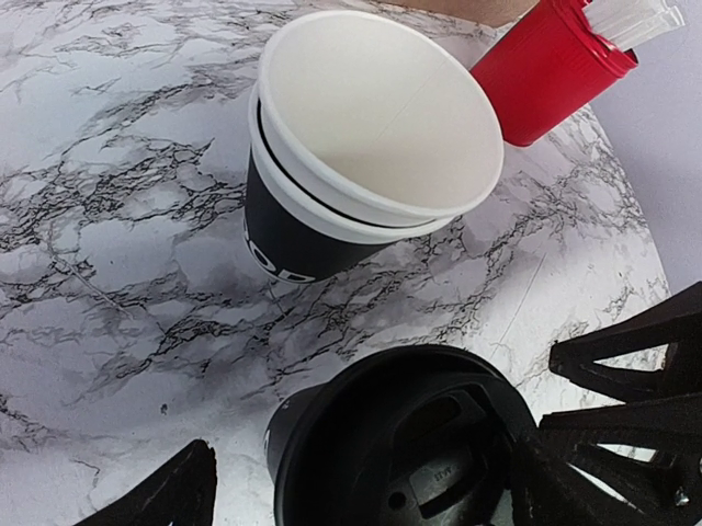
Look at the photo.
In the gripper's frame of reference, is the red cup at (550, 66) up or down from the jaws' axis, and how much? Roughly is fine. Up by 0.14 metres
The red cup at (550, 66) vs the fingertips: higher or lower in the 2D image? Higher
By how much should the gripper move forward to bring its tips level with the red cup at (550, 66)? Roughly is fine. Approx. 0.24 metres
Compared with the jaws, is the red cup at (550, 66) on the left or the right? Right
